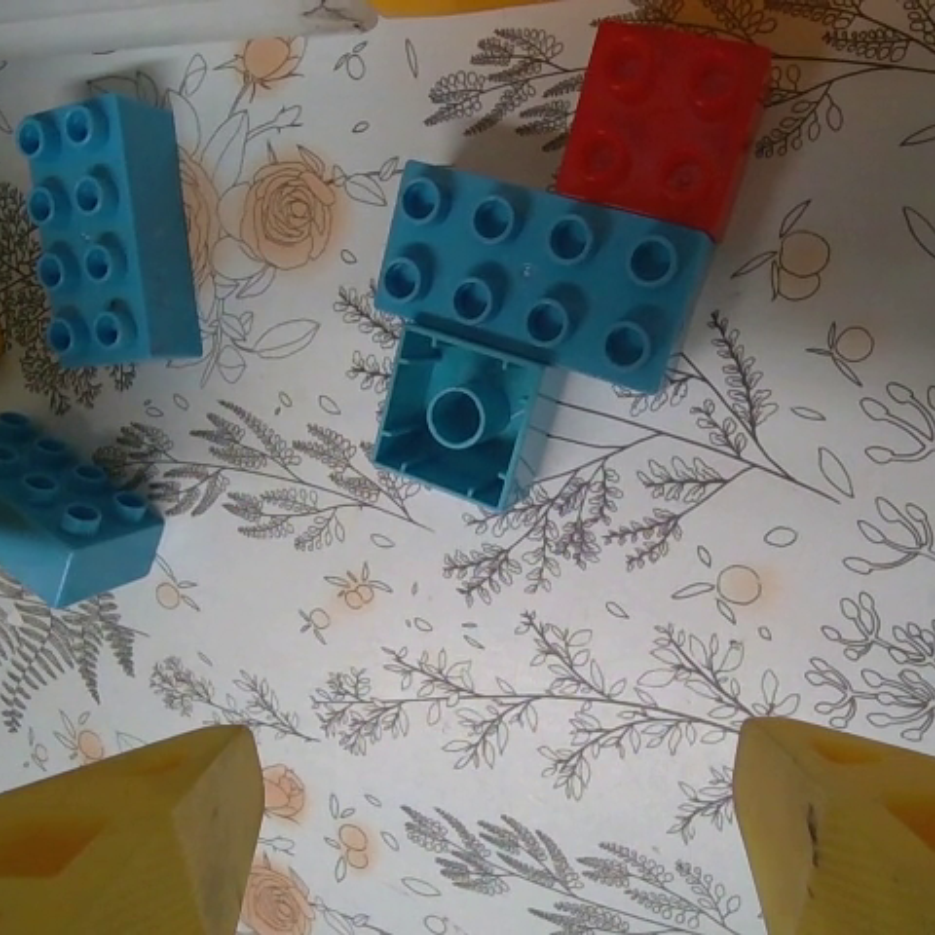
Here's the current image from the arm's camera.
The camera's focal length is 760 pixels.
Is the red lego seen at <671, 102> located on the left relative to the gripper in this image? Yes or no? no
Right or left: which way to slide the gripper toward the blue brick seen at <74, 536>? My answer: left.
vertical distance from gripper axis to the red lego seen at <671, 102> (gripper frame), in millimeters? Go 74 millimetres up.
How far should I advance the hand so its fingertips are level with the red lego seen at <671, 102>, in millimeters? That'd be 81 millimetres.
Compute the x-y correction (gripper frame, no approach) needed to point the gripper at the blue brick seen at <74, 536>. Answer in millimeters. The gripper should go 110 millimetres left and 30 millimetres down.
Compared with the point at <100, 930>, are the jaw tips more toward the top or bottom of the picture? The jaw tips are nearer the top of the picture than the point at <100, 930>.
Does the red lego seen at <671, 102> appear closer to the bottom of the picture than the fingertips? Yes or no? No.
